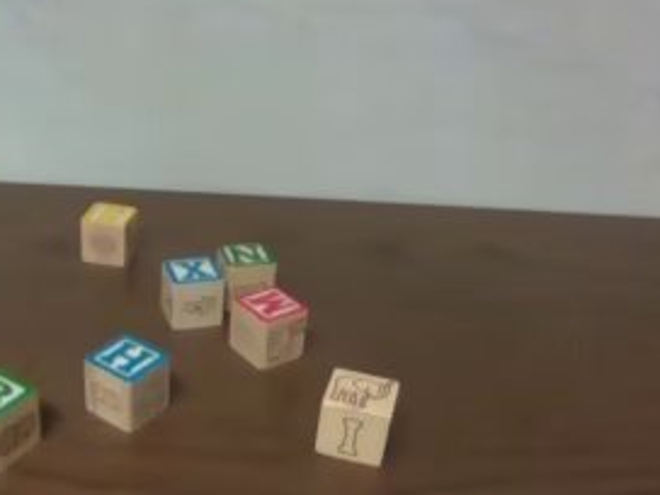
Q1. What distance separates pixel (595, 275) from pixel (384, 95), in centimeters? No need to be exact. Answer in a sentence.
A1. The actual distance between pixel (595, 275) and pixel (384, 95) is close to 19cm.

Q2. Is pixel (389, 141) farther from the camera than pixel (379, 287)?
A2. yes

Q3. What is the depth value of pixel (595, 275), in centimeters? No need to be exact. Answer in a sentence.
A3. Pixel (595, 275) lies at roughly 56cm from the camera.

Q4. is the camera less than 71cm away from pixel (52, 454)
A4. yes

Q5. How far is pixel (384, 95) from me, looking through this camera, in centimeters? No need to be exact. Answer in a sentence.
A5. From the lens, pixel (384, 95) is about 60cm away.

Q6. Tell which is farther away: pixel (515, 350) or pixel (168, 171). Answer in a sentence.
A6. Of pixel (515, 350) and pixel (168, 171), the one with the larger depth is pixel (168, 171).

